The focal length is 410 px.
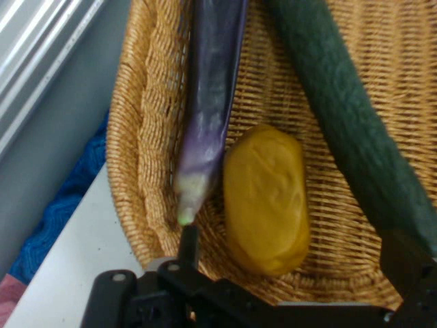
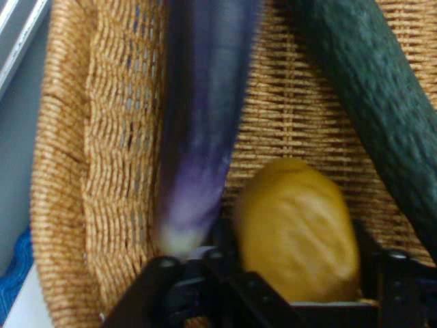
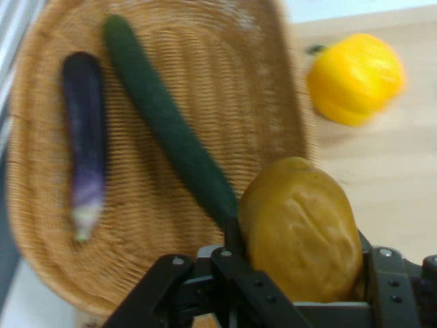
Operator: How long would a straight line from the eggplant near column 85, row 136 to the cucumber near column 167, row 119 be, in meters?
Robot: About 0.090 m.
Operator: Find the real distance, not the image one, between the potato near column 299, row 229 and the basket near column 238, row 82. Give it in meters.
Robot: About 0.314 m, straight-line.
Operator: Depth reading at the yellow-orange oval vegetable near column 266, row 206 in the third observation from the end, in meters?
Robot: It's about 0.244 m away.
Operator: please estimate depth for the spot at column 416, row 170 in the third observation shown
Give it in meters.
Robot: Roughly 0.386 m.
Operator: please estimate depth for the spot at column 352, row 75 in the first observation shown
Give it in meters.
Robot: I'd estimate 0.251 m.
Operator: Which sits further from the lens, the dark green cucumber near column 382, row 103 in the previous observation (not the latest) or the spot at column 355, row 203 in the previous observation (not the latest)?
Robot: The spot at column 355, row 203 in the previous observation (not the latest).
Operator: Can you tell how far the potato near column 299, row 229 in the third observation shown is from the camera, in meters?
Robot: The potato near column 299, row 229 in the third observation shown sits about 0.139 m away.
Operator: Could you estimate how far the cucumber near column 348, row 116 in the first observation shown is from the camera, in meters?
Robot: 0.240 m, roughly.
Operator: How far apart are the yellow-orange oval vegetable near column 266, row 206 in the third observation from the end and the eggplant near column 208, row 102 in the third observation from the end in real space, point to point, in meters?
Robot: They're about 0.082 m apart.
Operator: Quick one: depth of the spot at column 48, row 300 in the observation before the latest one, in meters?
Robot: Roughly 0.149 m from the viewpoint.
